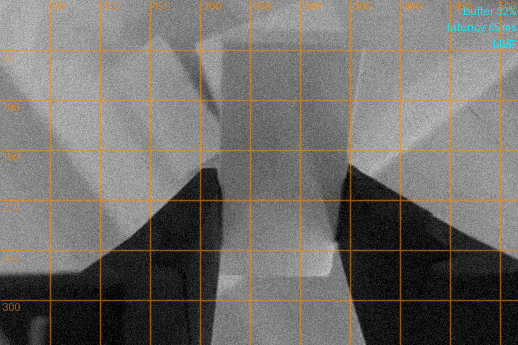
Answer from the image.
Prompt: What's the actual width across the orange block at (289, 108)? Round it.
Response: 1 inch

